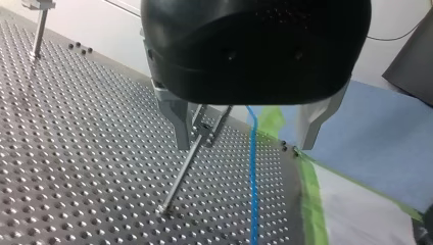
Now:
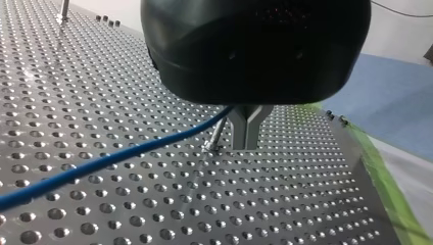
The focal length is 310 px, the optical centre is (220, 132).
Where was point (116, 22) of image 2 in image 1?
[89, 50]
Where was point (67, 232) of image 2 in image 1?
out of view
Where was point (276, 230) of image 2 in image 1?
out of view
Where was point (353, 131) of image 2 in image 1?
[302, 163]
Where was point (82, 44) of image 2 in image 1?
[54, 91]
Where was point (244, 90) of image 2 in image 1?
on the gripper
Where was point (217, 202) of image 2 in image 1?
out of view
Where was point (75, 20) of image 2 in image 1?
[47, 56]
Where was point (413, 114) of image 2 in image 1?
[362, 138]
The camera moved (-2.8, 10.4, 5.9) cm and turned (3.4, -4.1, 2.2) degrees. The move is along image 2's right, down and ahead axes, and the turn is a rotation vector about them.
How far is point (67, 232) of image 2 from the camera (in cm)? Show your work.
Match in image 1: out of view, so can't triangulate
Depth by eye ≈ 16.6 cm
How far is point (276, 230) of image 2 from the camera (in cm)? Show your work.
Match in image 1: out of view, so can't triangulate
Depth by eye ≈ 23.7 cm
